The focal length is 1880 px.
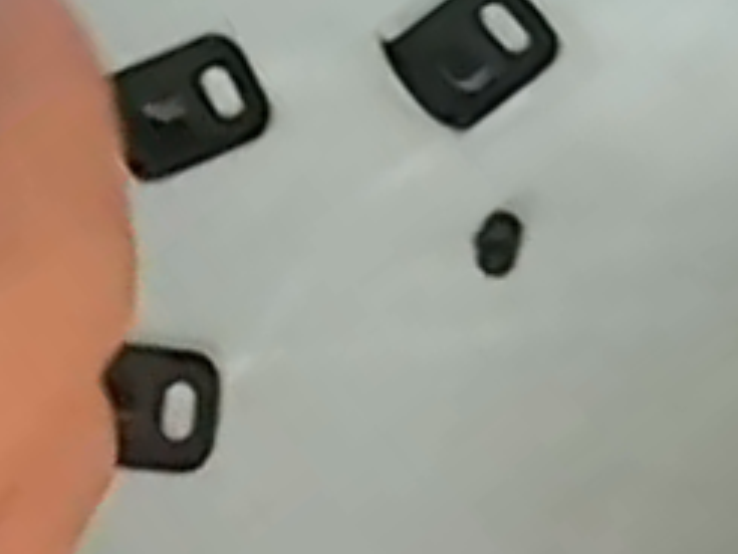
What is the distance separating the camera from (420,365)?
1.486ft

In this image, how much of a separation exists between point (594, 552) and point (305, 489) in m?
0.070

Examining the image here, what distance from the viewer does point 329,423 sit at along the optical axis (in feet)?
1.456

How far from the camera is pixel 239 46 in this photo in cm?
46.1

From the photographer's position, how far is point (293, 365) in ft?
1.455

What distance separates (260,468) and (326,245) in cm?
5.6

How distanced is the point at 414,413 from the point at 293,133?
0.074 m

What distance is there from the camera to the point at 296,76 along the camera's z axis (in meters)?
0.462

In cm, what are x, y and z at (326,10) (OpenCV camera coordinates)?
(-1.1, -6.6, 46.8)

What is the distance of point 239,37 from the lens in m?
0.462

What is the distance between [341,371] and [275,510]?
0.120 ft

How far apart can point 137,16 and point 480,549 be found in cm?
15.3

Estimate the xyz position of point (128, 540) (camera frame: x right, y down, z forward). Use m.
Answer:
(-0.056, 0.062, 0.434)

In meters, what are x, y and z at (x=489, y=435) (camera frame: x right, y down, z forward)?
(0.029, 0.038, 0.452)

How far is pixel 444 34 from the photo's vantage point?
1.506ft

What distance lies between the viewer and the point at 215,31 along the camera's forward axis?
0.461m

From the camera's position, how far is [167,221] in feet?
1.454

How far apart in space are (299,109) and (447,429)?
0.281 ft
